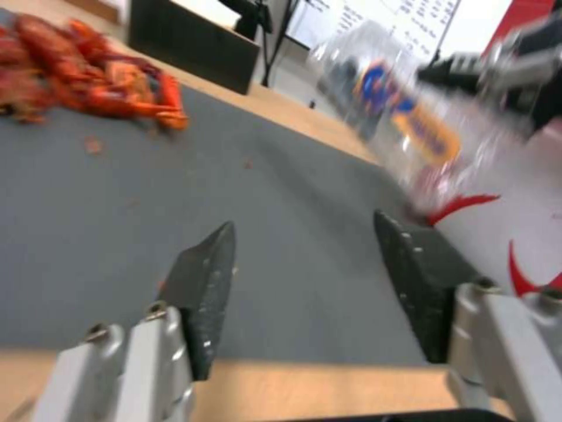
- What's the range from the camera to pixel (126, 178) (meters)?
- About 0.225 m from the camera.
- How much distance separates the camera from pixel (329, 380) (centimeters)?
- It's 17.4 cm away.
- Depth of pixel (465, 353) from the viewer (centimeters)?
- 8.3 cm, roughly.
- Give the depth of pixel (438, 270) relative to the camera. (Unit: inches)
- The depth is 3.6 in.
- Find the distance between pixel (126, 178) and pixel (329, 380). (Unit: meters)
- Straight line: 0.188 m.
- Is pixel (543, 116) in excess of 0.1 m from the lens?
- Yes
